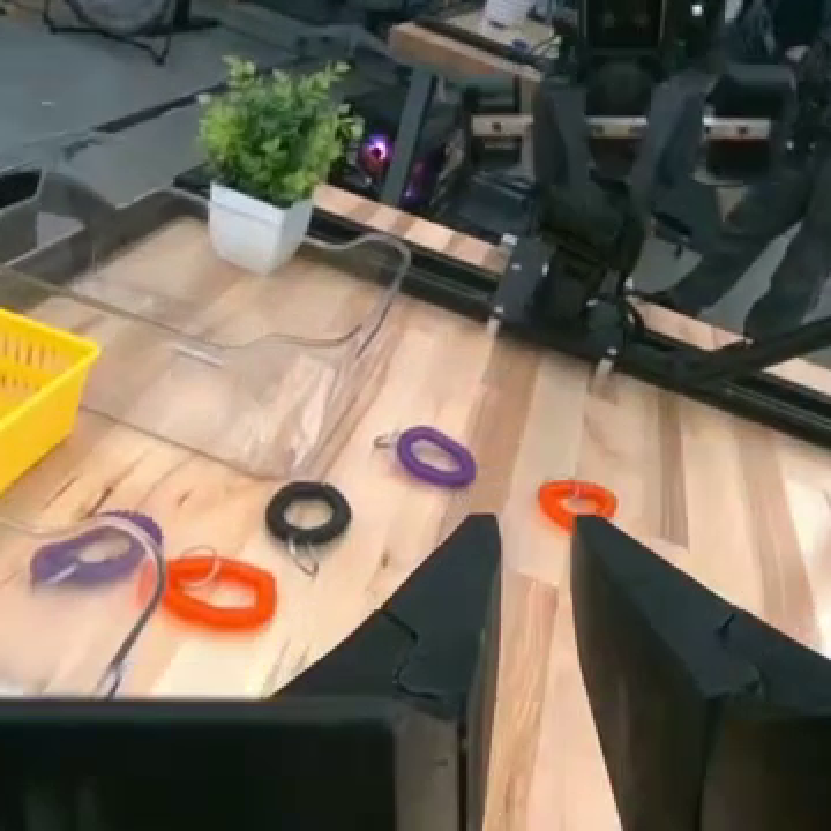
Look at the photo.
> If a box is put right beside the black spring keychain @ (298,538) on its left-hand side in the picture, is it horizontally closer to the purple keychain @ (58,566) than the black spring keychain @ (298,538) is?
yes
> If the image were rotated 180 degrees, which side of the black spring keychain @ (298,538) would the purple keychain @ (58,566) be on, left or right?
right
